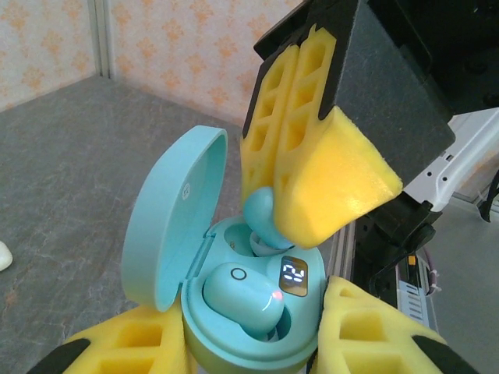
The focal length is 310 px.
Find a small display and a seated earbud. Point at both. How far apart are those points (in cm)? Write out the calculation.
Small display: at (293, 280), depth ~ 8.7 cm
Seated earbud: at (238, 292), depth ~ 7.3 cm
Difference in the image plane ~ 1.6 cm
Depth difference = 8.7 - 7.3 = 1.4 cm
Distance = sqrt(difference in the image plane**2 + depth difference**2) = sqrt(1.6**2 + 1.4**2) = 2.1 cm
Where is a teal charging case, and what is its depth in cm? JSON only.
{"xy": [172, 249], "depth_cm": 8.1}
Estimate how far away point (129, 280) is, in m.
0.061
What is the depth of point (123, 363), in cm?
5.7
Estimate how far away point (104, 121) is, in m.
0.669
